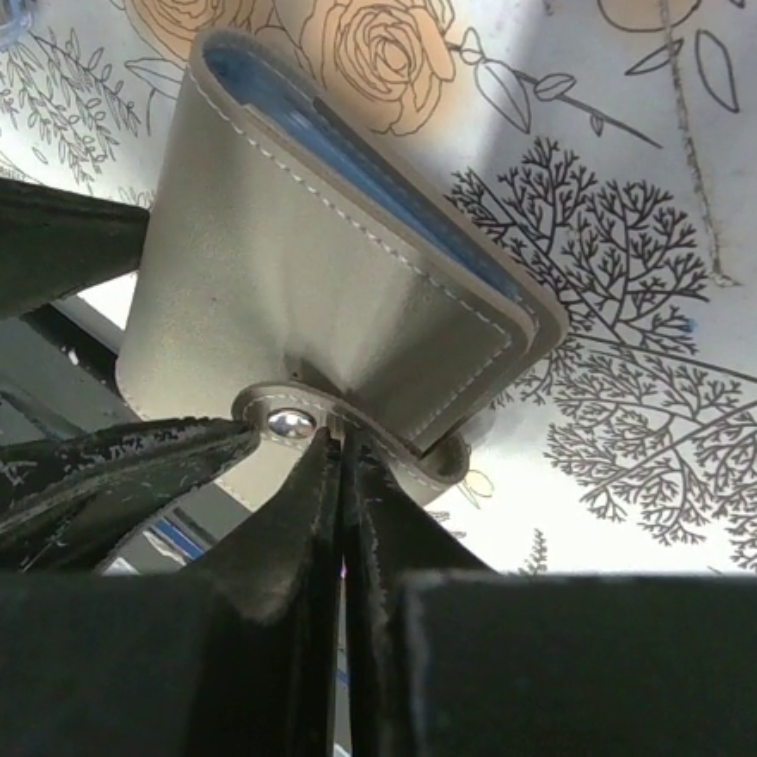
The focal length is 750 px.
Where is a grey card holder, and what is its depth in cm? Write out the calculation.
Pixel: (327, 296)
Endpoints: (152, 212), (562, 334)
Span in the image = √((562 - 152)² + (334 - 212)²) = 428 px
Real span ≈ 8.1 cm
Depth = focal length · real span / span in the image = 750 · 8.1 / 428 = 14.2 cm
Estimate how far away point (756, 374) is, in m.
0.109
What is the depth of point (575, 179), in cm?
10.9
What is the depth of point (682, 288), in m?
0.108
